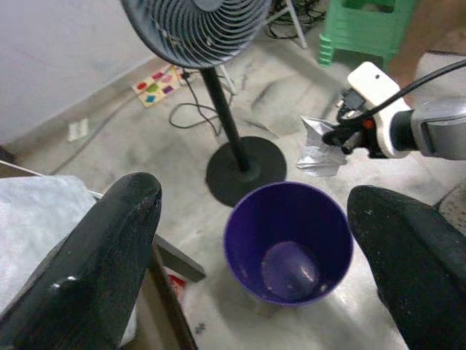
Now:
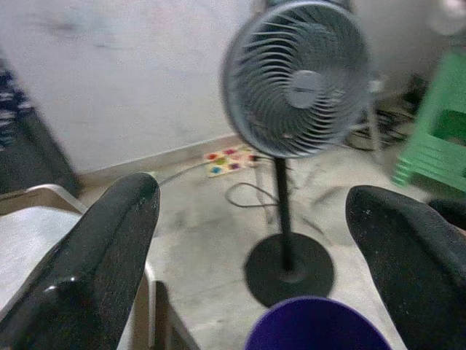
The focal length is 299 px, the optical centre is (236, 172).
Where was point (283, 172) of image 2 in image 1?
[217, 82]
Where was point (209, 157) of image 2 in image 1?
[139, 86]
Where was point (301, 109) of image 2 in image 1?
[213, 12]
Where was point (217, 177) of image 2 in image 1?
[154, 105]
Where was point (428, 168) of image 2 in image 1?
[347, 42]
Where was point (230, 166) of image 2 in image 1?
[163, 90]
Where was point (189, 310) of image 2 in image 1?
[170, 231]
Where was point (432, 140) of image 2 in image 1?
[347, 12]
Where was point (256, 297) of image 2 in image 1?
[224, 202]
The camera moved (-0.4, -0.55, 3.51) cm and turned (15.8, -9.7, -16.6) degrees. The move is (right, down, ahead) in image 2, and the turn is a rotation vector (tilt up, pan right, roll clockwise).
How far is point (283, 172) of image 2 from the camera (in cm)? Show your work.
Match in image 1: (217, 82)
Lens distortion: small
Without the rotation = (217, 82) rotated by (-15.8, 9.7, 16.6) degrees = (281, 171)
Disparity in x = 281 - 283 = -2 px, too small to triangulate
Depth by eye ≈ 73.6 cm
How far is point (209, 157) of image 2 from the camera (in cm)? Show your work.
Match in image 1: (139, 86)
Lens distortion: small
Without the rotation = (139, 86) rotated by (-15.8, 9.7, 16.6) degrees = (210, 156)
Disparity in x = 210 - 209 = 1 px, too small to triangulate
Depth by eye ≈ 151.9 cm
